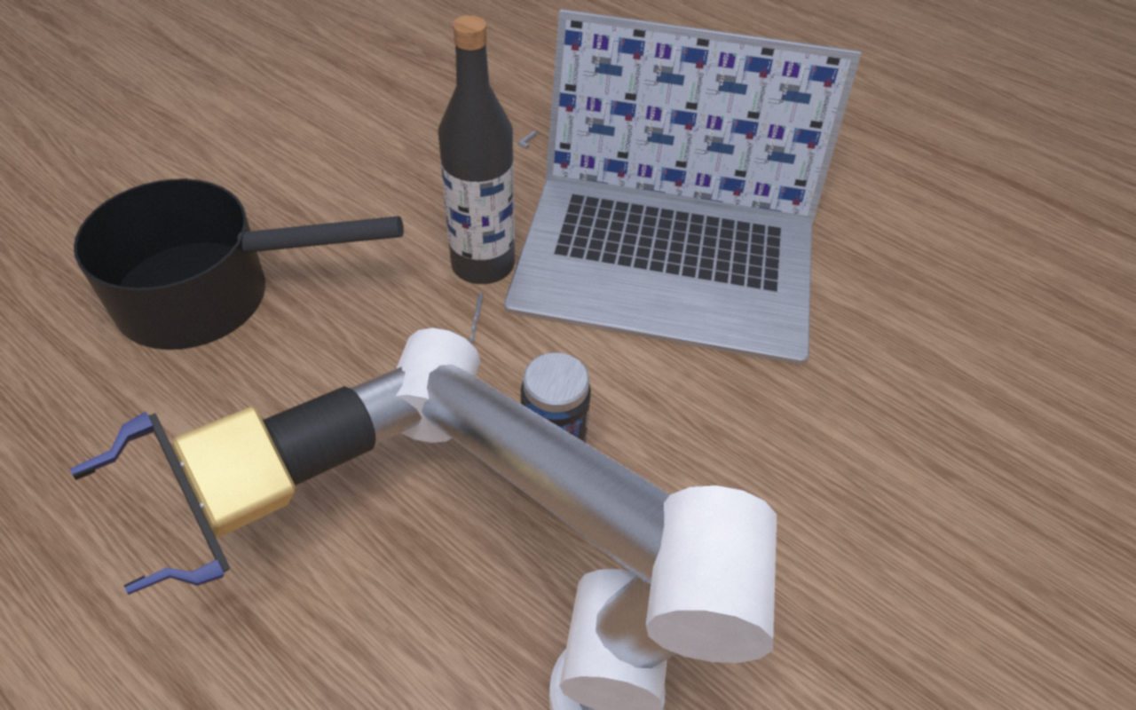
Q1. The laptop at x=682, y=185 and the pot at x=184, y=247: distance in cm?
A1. 60.4 cm.

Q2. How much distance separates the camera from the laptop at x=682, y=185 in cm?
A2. 104.8 cm.

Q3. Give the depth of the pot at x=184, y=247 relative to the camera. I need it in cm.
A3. 98.8 cm.

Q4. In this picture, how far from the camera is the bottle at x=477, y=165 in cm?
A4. 84.2 cm.

